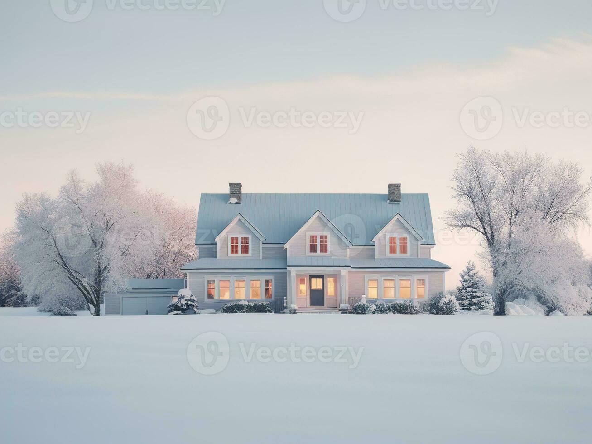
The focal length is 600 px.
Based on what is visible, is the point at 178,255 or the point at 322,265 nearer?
the point at 322,265

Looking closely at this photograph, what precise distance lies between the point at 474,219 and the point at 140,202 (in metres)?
22.2

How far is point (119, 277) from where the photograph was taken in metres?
37.3

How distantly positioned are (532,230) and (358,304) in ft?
34.8

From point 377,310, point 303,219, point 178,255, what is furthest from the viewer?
point 178,255

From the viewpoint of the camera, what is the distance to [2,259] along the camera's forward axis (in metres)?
48.9

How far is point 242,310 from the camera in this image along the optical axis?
34.3 meters

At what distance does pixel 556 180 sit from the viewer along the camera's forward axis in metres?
35.5

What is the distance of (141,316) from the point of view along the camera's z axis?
3368 centimetres

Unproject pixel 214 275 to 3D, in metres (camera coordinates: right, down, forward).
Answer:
(-4.98, 3.28, 36.56)

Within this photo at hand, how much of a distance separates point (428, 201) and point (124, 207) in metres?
20.4

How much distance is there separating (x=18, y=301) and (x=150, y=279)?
1959cm

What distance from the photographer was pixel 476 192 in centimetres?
3579

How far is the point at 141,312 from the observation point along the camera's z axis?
37610 mm

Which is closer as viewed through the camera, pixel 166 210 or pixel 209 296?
pixel 209 296

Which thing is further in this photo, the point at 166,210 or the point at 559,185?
the point at 166,210

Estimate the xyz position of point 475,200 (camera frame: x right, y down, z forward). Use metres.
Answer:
(10.86, -1.33, 35.76)

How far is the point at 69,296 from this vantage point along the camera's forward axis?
130 ft

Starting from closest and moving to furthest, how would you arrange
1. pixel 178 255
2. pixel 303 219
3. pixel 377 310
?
pixel 377 310, pixel 303 219, pixel 178 255

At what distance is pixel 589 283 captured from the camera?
35.3 m

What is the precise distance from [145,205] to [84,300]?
8.11 meters

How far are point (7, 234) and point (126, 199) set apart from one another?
7692 millimetres

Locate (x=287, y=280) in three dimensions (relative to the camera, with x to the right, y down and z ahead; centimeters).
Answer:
(-49, 356, 3615)
